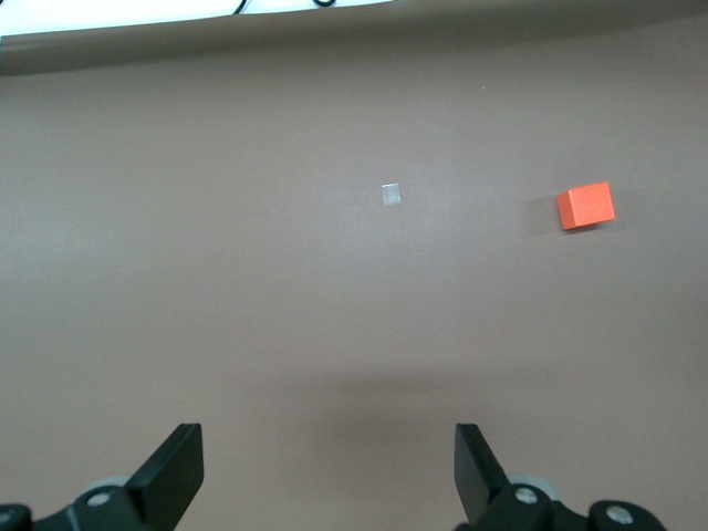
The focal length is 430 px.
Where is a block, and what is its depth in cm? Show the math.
Pixel: (583, 205)
Opposite edges: (581, 186), (589, 225)
Size in the image = √((589 - 581)² + (225 - 186)²) = 40 px
Real size ≈ 5.1 cm
Depth = focal length × real size / size in the image = 430 × 5.1 / 40 = 54.8 cm
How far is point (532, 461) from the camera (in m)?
0.587
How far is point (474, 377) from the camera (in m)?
0.598
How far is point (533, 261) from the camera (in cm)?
59.0
